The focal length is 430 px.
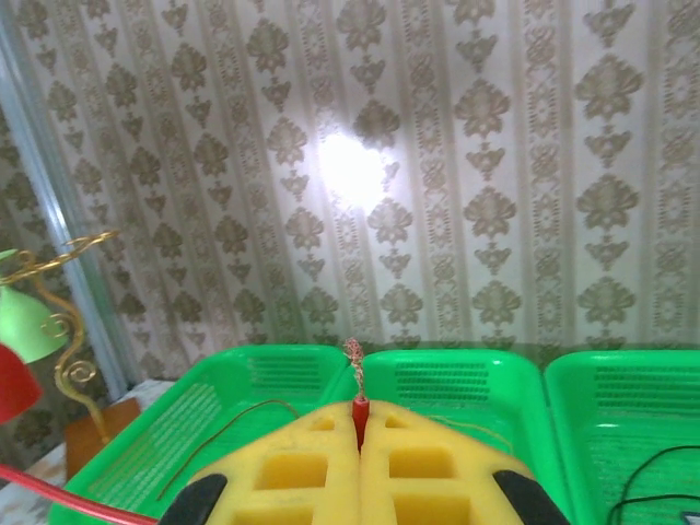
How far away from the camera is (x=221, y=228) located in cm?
73.3

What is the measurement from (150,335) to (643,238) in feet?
2.883

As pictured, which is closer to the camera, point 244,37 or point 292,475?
point 292,475

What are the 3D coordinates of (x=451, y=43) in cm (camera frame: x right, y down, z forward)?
(12.1, -27.1, 52.6)

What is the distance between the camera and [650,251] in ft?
1.737

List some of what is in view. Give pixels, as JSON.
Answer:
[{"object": "black cable", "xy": [658, 498]}]

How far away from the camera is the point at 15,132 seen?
2.488 ft

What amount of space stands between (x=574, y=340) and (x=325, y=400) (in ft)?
1.174

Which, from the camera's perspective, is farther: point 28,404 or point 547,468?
point 28,404

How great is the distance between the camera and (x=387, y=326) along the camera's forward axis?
690 millimetres

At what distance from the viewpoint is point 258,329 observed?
78.1 cm

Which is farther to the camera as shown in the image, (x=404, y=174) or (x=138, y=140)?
(x=138, y=140)

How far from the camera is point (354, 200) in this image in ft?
2.088

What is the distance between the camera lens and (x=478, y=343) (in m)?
0.647

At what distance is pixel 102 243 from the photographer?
0.840 metres

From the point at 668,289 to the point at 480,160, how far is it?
0.289 metres

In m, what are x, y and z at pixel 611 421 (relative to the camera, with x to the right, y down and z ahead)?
(0.340, 0.209, 0.555)

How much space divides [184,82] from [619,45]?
59.5 cm
